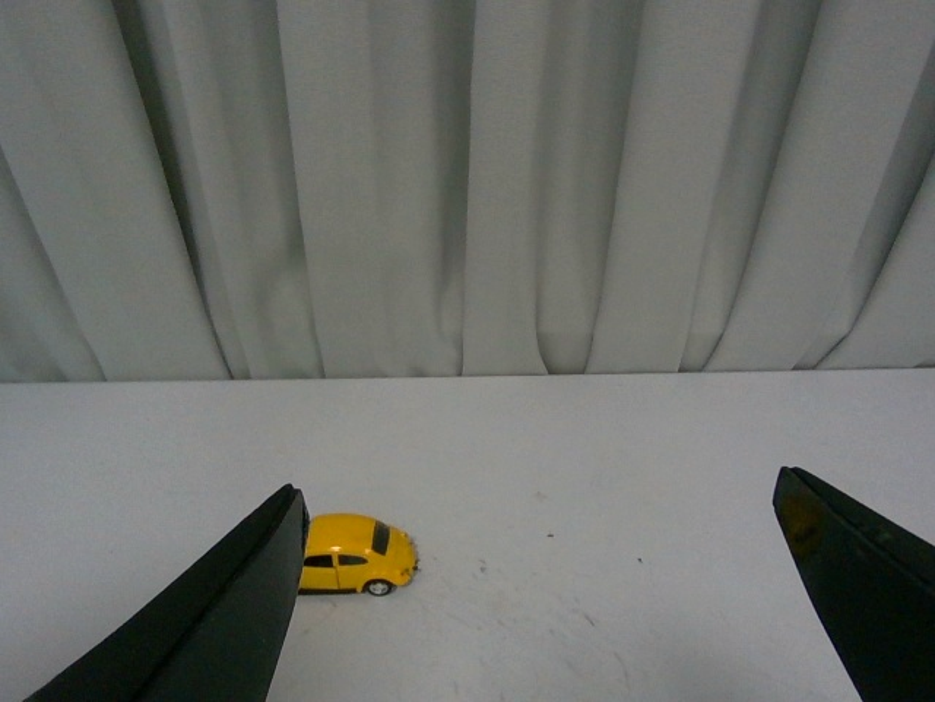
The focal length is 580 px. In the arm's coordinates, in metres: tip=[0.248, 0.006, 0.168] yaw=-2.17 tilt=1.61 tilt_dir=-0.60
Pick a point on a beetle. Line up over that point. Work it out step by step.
Beetle: at (351, 553)
Spot straight below the gripper: below the picture
Gap right in the picture: about -0.079 m
Gap up in the picture: about 0.163 m
Picture right, in the arm's axes = (cos(yaw), sin(yaw)) = (cos(-2.17), sin(-2.17)) = (-0.564, -0.826)
Picture up, in the arm's axes = (-sin(yaw), cos(yaw)) = (0.826, -0.564)
Move = gap right * picture right + gap up * picture up = -0.079 * (-0.564, -0.826) + 0.163 * (0.826, -0.564) = (0.179, -0.027) m
Target = tip + move = (0.248, 0.006) + (0.179, -0.027) = (0.427, -0.021) m
Distance to move = sqrt(0.179^2 + (-0.027)^2) = 0.181 m
Lined up before moving (within 0.02 m)? 0.181 >= 0.02, so no
